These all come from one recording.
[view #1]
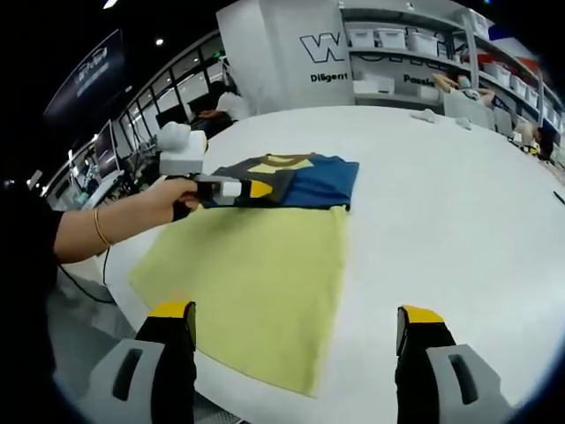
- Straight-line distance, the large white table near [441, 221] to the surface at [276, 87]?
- About 2.622 meters.
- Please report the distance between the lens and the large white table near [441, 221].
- About 0.212 meters.
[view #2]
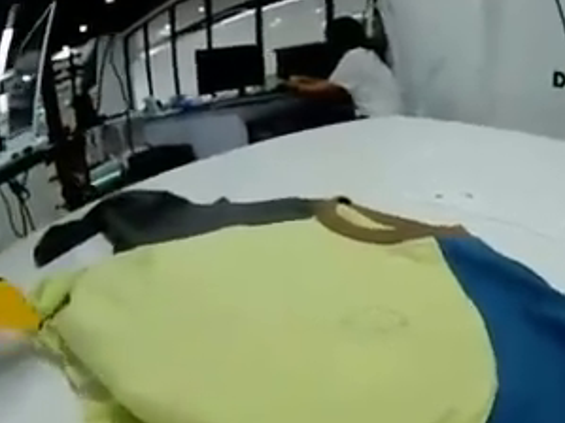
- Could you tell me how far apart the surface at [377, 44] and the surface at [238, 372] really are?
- About 2.417 meters.
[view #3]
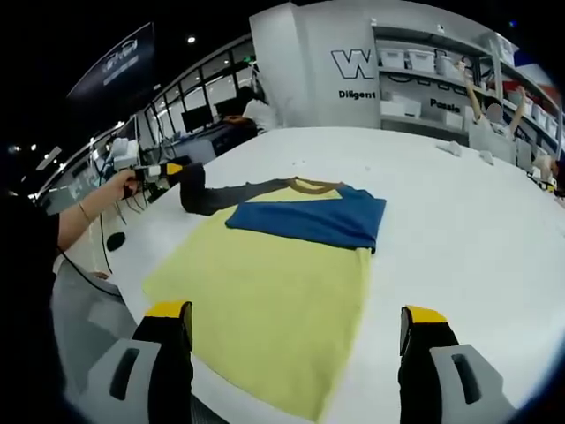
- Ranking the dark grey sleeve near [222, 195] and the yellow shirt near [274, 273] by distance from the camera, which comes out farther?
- The dark grey sleeve.
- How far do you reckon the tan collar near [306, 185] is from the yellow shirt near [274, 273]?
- About 0.250 meters.
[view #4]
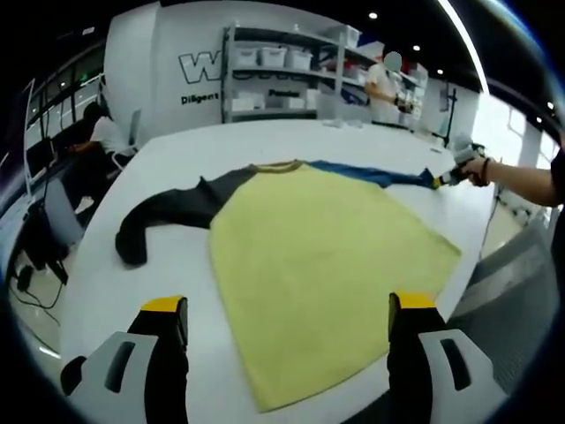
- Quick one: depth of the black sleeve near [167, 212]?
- About 0.264 meters.
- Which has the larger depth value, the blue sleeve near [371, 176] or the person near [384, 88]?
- The person.
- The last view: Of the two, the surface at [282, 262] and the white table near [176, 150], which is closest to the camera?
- The surface at [282, 262].
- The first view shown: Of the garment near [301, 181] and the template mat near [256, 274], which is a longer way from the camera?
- The garment.
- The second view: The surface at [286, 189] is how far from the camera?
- About 0.471 meters.
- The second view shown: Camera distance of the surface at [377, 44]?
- About 2.243 meters.
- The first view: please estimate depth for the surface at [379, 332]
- About 0.141 meters.
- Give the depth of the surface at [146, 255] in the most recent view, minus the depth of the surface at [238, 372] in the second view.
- 0.047 meters.
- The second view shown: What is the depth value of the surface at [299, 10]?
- About 3.789 meters.
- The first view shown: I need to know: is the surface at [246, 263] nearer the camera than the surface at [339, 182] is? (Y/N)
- Y.
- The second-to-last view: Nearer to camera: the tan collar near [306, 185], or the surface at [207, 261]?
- The surface at [207, 261].
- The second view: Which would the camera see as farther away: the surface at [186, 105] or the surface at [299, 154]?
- The surface at [186, 105].
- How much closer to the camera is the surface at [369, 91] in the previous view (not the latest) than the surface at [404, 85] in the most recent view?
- 1.181 meters.
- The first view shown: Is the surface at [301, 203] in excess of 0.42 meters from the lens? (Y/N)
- N.
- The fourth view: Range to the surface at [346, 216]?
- About 0.300 meters.
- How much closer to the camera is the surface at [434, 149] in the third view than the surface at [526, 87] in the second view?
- 1.522 meters.
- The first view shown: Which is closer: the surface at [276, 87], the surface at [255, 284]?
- The surface at [255, 284].
